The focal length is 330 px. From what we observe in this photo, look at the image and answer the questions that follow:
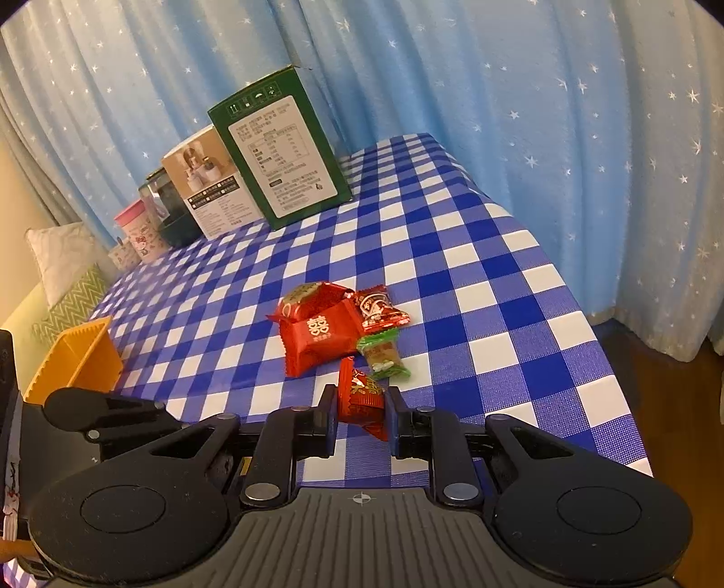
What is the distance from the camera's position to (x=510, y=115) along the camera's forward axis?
0.56 metres

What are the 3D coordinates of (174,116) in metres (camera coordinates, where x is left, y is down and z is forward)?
(0.508, -0.536, 0.701)

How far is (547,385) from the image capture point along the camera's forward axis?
0.17 metres

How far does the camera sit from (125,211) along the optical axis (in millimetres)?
586

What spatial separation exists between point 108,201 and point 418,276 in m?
1.37

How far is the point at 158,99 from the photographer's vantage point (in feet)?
2.15

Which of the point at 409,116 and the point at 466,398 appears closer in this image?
the point at 466,398

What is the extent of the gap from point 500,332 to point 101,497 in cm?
22.3

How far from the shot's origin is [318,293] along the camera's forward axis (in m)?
0.28

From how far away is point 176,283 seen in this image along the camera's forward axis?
0.49 metres

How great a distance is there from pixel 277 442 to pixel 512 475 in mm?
55

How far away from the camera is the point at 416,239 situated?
32.1 centimetres

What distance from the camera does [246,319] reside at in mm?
337

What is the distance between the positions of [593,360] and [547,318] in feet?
0.15

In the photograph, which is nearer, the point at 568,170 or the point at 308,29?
the point at 308,29

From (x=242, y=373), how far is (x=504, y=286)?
228 mm

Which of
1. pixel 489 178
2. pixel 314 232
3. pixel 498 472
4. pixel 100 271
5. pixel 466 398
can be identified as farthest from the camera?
pixel 100 271

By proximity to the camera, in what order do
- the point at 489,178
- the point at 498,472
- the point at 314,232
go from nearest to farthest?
1. the point at 498,472
2. the point at 314,232
3. the point at 489,178

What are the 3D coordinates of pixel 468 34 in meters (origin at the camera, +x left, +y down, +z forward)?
(-0.203, -0.529, 0.454)

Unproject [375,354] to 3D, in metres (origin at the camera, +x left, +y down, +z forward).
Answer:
(-0.009, 0.028, 0.225)

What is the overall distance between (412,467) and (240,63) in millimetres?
729

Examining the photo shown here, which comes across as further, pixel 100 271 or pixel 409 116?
pixel 100 271

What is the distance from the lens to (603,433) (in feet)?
0.45
